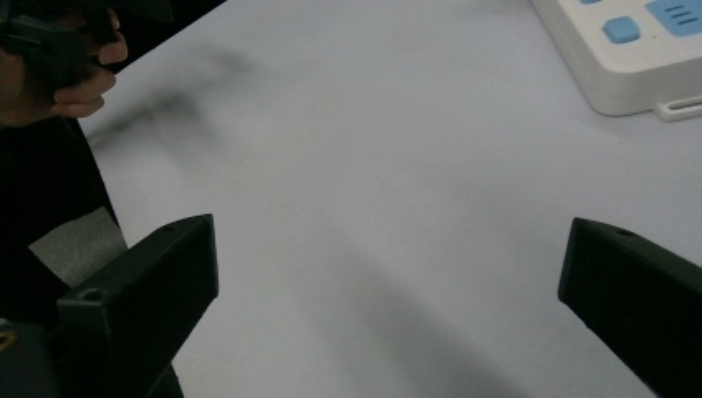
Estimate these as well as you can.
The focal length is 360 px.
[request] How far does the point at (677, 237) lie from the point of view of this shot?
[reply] 0.143 meters
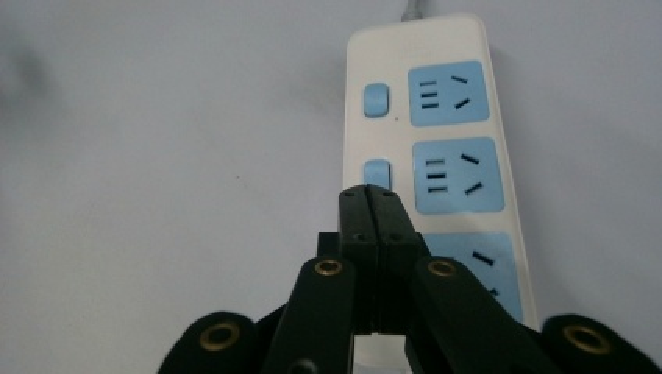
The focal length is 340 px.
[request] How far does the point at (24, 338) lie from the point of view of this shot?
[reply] 0.197 meters
